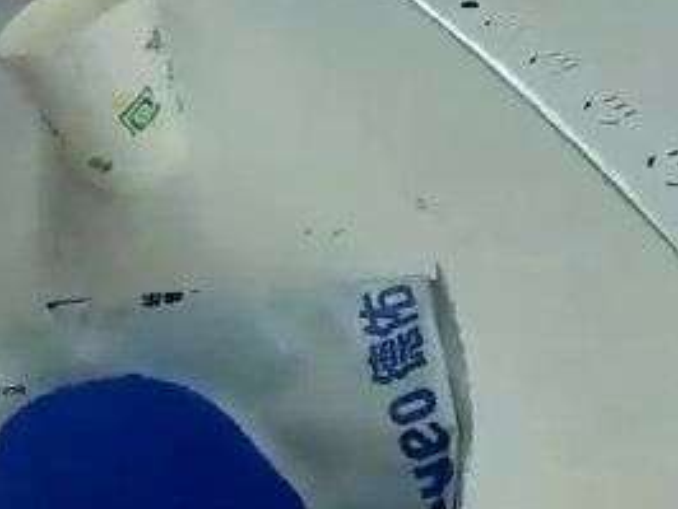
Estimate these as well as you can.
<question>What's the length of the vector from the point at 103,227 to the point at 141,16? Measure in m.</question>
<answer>0.097 m</answer>
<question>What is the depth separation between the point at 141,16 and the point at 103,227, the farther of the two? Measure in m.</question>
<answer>0.056 m</answer>
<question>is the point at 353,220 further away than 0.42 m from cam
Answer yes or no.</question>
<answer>no</answer>
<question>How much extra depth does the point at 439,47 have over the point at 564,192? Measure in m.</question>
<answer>0.073 m</answer>
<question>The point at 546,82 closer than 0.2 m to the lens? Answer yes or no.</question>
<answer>no</answer>
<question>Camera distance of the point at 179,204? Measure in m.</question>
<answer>0.227 m</answer>
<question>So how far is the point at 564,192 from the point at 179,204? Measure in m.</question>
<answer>0.161 m</answer>
